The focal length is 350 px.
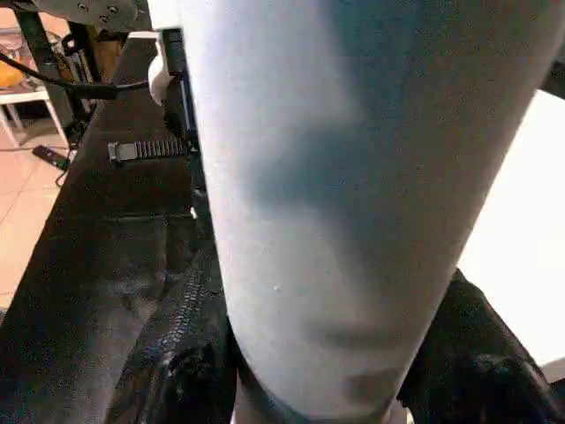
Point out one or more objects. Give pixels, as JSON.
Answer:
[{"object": "tube", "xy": [352, 177]}]

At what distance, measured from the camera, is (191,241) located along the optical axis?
29.2 cm

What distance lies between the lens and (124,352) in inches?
8.50

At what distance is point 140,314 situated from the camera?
0.777 feet
